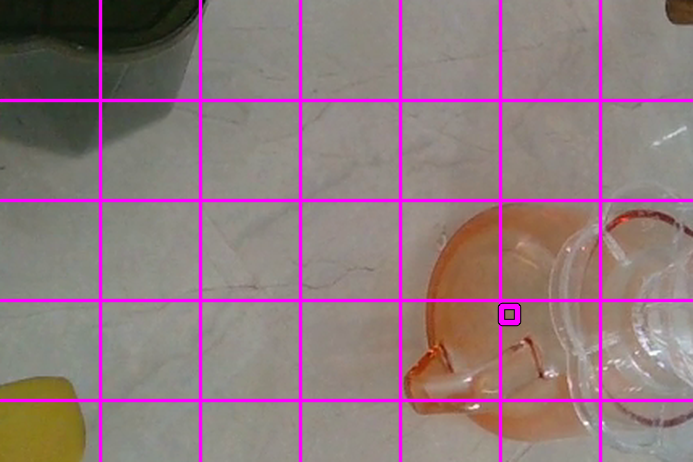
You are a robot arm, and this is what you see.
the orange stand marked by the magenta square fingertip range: 21 cm
